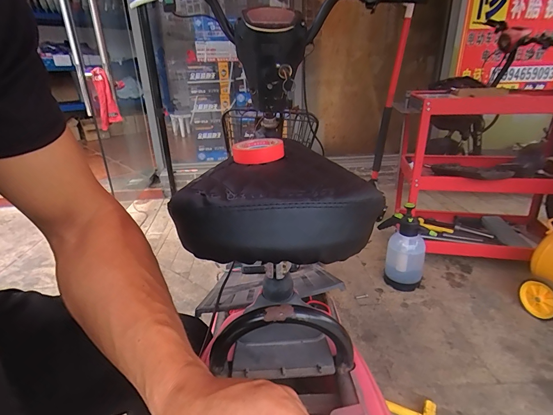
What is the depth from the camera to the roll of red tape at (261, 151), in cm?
35.3
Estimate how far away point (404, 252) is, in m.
1.22
